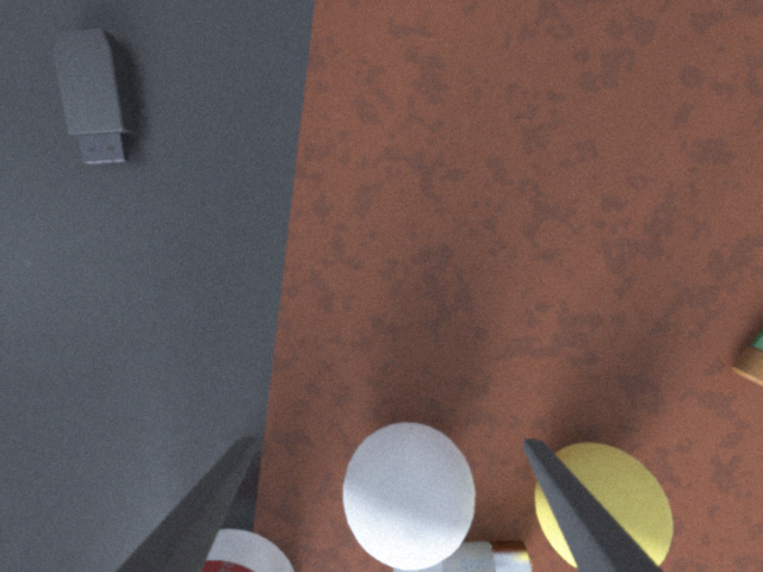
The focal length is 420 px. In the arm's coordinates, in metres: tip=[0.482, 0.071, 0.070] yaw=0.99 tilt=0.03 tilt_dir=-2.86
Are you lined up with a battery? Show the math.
Battery: pixel (483, 558)
Where the gripper would land: (390, 396)
Gap right in the image ≈ 0.034 m
Gap up in the image ≈ -0.058 m
Image right, in the arm's axes = (cos(yaw), sin(yaw)) = (cos(0.99), sin(0.99)) = (0.549, 0.836)
Image up, in the arm's axes = (-sin(yaw), cos(yaw)) = (-0.836, 0.549)
Move = gap right * image right + gap up * image up = 0.034 * (0.549, 0.836) + (-0.058) * (-0.836, 0.549) = (0.067, -0.003) m
Target = tip + move = (0.482, 0.071) + (0.067, -0.003) = (0.549, 0.068) m
Distance to move = sqrt(0.067^2 + (-0.003)^2) = 0.067 m
Lined up (within 0.02 m)? 0.067 >= 0.02, so no
